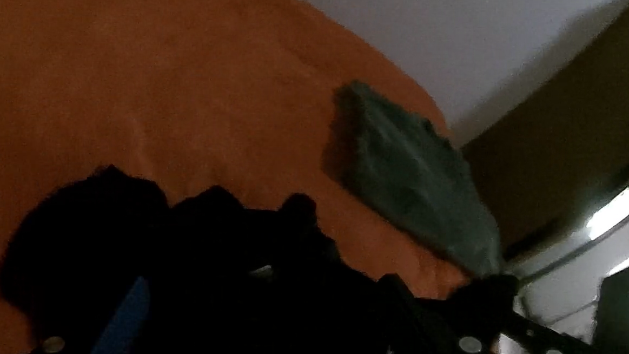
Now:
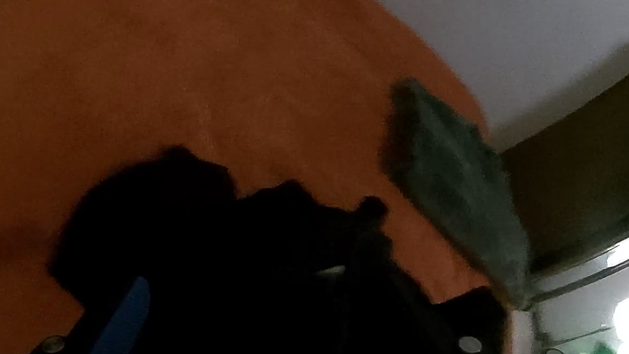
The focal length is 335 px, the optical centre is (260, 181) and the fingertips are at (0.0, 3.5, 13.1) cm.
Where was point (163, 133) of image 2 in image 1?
[102, 152]
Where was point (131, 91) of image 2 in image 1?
[71, 115]
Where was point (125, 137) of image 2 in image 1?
[66, 160]
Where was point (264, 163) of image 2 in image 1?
[204, 173]
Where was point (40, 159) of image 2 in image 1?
out of view
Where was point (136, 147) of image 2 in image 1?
[76, 168]
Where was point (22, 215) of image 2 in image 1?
out of view
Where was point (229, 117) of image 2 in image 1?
[168, 132]
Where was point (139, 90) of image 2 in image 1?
[80, 113]
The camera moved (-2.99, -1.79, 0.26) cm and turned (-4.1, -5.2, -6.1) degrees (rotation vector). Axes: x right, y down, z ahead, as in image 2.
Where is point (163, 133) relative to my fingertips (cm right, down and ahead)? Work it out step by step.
In image 1: (102, 152)
Lens distortion: too large to triangulate
Estimated depth ≈ 31.1 cm
Right of the camera ≈ -9.4 cm
Down from the camera ≈ -4.6 cm
From the fingertips = (right, down, depth) - fingertips = (-9.4, -4.6, 31.1) - (0.0, 3.5, 13.1) = (-9.4, -8.1, 18.0) cm
Between the fingers? no
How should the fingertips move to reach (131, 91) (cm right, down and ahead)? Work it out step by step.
In image 1: (71, 115)
Lens distortion: too large to triangulate
Estimated depth ≈ 31.0 cm
Right of the camera ≈ -13.0 cm
Down from the camera ≈ -9.0 cm
From the fingertips = (right, down, depth) - fingertips = (-13.0, -9.0, 31.0) - (0.0, 3.5, 13.1) = (-13.0, -12.5, 17.9) cm
Between the fingers? no
